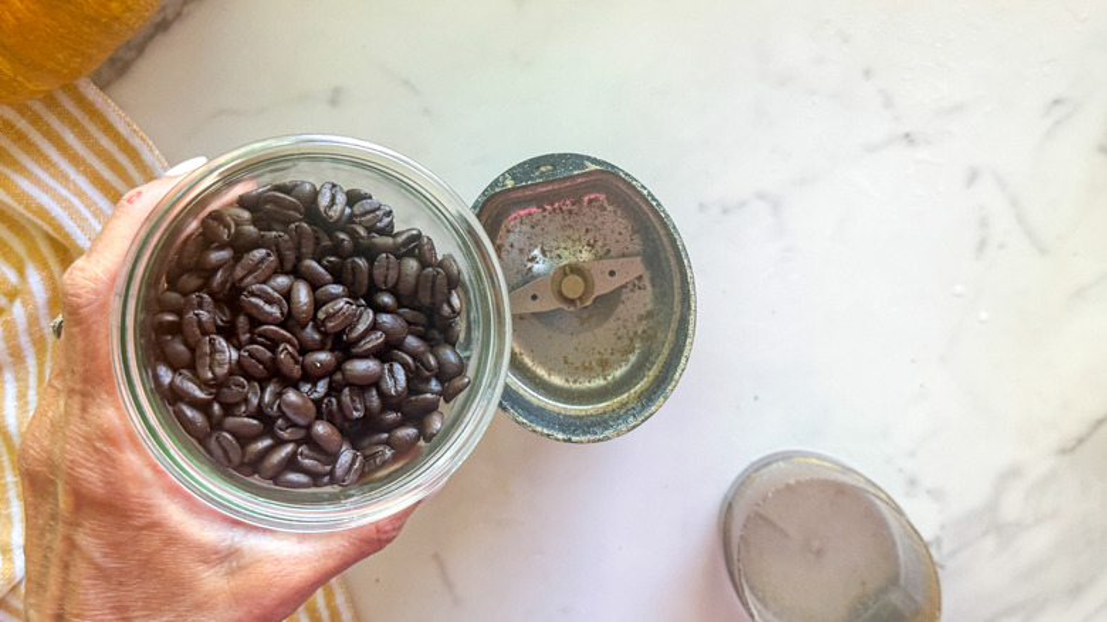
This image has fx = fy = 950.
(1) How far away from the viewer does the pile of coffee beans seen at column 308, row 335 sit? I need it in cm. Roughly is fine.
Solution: 26
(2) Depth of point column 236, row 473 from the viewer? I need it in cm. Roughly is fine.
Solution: 26
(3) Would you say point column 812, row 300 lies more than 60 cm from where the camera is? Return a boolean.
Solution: False
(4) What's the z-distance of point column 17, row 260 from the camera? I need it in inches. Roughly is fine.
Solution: 13
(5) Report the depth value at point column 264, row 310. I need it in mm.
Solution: 253
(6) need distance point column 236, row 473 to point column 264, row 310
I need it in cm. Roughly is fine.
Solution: 5
